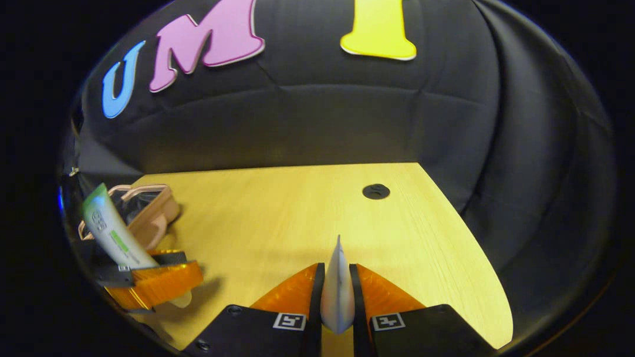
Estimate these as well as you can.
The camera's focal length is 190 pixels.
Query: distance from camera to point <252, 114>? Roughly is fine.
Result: approximately 39 cm
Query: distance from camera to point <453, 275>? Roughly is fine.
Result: approximately 16 cm
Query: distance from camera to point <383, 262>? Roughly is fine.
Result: approximately 20 cm
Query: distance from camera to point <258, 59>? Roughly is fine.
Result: approximately 31 cm
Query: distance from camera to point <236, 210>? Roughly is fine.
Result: approximately 34 cm
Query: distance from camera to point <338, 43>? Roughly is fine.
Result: approximately 29 cm
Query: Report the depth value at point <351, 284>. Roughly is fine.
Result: approximately 10 cm
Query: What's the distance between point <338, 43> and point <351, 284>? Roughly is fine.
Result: approximately 43 cm
